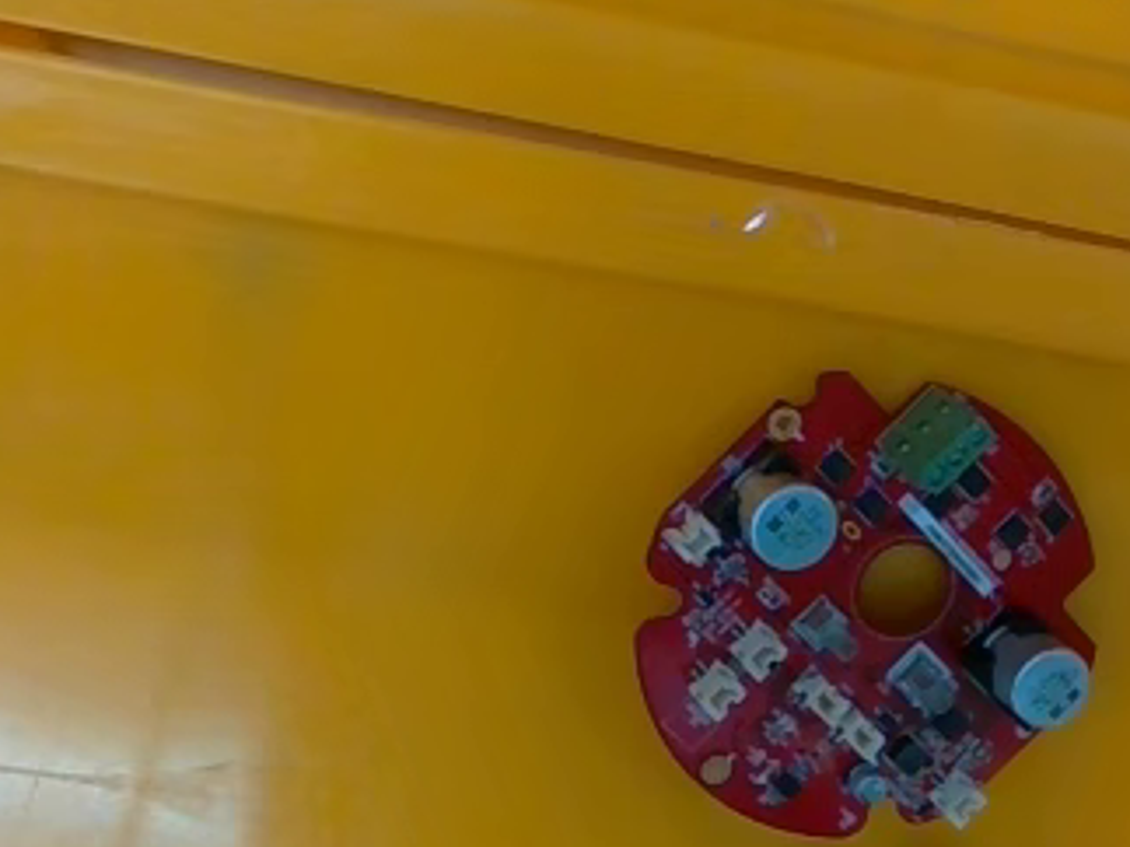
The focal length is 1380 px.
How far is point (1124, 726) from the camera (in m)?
0.287
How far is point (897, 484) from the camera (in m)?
0.257
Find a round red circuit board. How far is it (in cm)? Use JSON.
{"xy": [767, 670], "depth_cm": 26.0}
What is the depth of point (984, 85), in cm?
17.8
